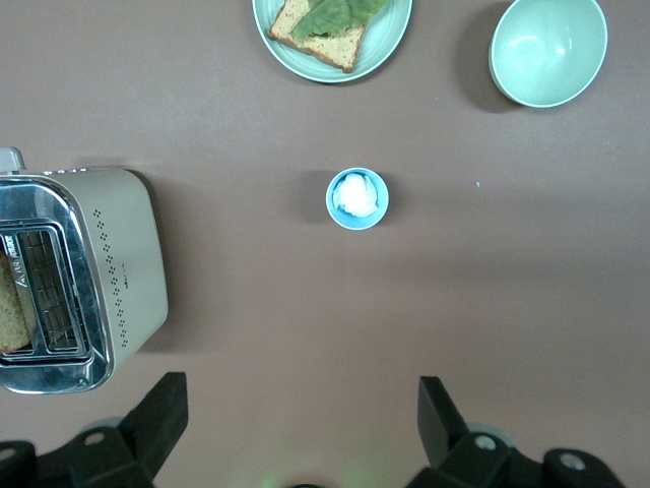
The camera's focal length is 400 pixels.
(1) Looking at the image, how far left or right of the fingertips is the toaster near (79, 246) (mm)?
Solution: Left by 252 mm
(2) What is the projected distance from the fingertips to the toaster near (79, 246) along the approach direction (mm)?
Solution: 251 mm
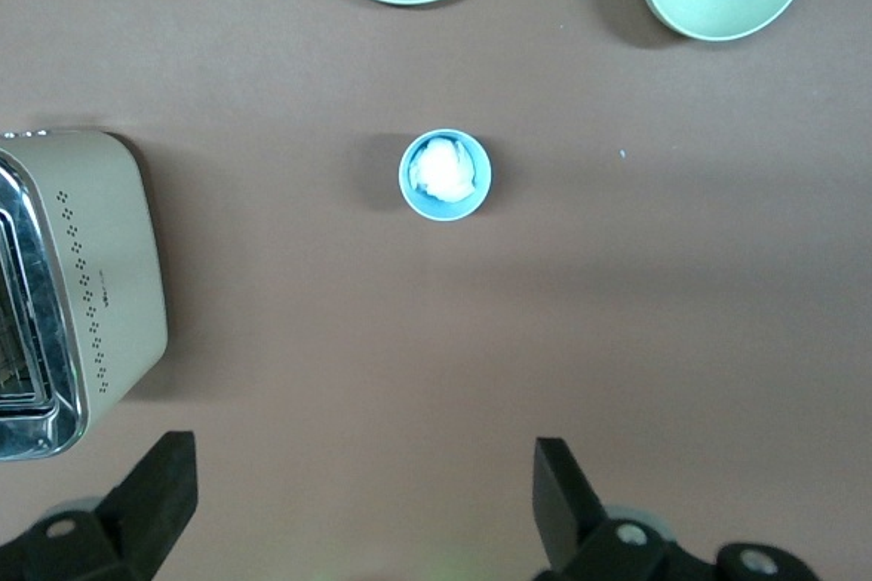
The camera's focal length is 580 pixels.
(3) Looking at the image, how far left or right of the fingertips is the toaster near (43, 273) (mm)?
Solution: Left by 250 mm
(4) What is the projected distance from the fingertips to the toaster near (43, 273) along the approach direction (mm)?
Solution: 252 mm
